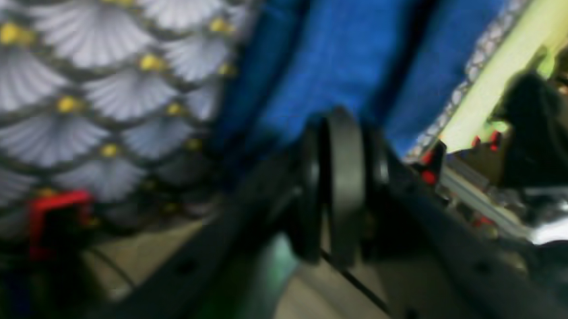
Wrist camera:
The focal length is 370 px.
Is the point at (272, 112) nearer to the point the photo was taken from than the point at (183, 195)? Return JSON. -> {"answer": true}
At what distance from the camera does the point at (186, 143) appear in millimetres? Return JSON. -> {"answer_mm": 174}
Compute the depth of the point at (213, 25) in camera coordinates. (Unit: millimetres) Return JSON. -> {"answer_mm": 142}
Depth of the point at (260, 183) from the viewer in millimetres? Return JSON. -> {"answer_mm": 91}
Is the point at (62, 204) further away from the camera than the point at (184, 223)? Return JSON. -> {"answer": false}
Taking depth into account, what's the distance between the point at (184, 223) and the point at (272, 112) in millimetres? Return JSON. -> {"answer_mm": 88}
